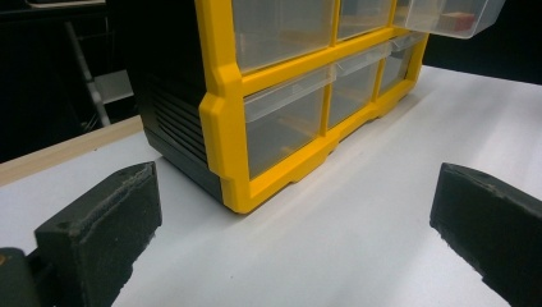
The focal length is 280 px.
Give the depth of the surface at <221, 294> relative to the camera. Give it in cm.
18.8 cm

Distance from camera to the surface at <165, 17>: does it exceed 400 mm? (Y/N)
N

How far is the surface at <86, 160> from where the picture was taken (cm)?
31.8 cm

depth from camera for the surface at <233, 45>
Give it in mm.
170 mm

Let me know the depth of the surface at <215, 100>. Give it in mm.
177 mm

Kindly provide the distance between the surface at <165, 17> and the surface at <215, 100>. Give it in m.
0.068 m

